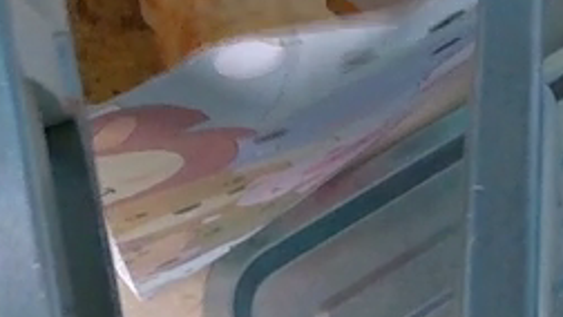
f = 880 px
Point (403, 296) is zero millimetres above the work surface.
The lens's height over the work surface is three hundred seventy-two millimetres.
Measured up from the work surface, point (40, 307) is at two hundred eighty-eight millimetres.
